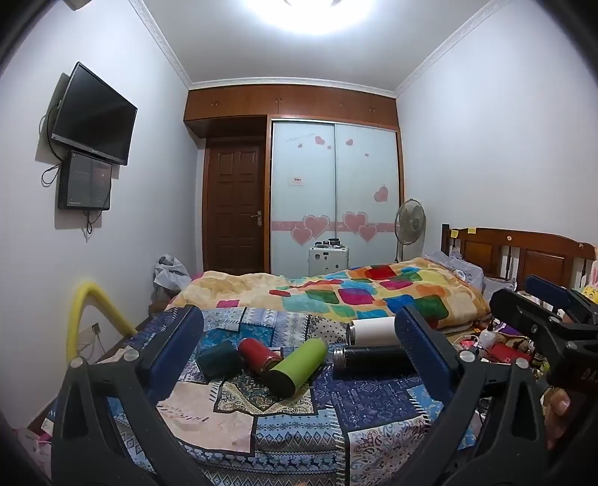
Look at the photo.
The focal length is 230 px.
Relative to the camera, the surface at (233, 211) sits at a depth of 291.9 centimeters.
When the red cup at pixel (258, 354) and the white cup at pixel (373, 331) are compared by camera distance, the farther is the white cup.
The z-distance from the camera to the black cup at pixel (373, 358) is 41.2 centimeters.
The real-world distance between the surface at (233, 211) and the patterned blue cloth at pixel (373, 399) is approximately 286.0 centimeters.
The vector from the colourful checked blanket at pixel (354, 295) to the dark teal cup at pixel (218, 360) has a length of 75.3 centimeters.
